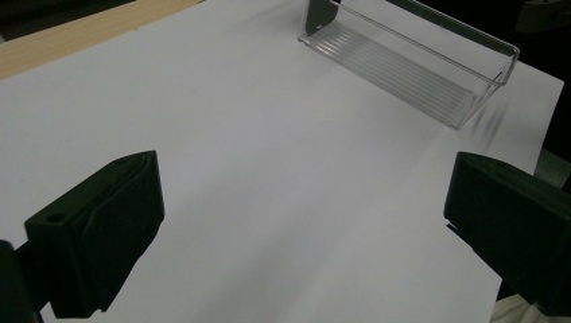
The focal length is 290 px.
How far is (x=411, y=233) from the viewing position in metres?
0.268

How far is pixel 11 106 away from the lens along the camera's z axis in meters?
0.286

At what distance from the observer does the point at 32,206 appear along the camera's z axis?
232 millimetres

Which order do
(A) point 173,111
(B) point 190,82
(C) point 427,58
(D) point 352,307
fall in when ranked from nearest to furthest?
(D) point 352,307, (A) point 173,111, (B) point 190,82, (C) point 427,58

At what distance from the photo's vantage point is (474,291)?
24.4 centimetres

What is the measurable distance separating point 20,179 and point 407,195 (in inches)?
13.71

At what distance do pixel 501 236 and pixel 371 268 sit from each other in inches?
7.31

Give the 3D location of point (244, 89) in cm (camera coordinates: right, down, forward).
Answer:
(-4.9, -8.6, 34.7)

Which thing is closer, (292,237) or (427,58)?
(292,237)

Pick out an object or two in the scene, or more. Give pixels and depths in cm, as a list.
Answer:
- tray (419,69): 42.2 cm

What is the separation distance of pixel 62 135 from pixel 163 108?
95mm

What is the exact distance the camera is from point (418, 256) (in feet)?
0.839

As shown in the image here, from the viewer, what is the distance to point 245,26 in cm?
42.6

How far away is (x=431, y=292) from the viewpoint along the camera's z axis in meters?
0.239

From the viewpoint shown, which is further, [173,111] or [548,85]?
[548,85]

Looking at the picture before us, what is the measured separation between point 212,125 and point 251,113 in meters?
0.046

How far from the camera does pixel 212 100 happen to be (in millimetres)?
330

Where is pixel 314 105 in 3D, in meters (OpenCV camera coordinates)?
(0.034, -0.067, 0.348)
